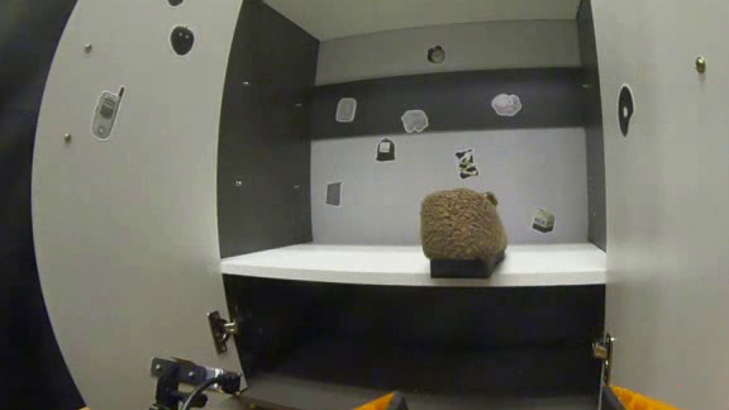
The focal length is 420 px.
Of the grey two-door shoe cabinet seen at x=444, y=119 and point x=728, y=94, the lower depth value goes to point x=728, y=94.
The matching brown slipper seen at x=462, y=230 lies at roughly 13.4 inches from the camera.
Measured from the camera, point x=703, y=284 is 5.2 inches away.
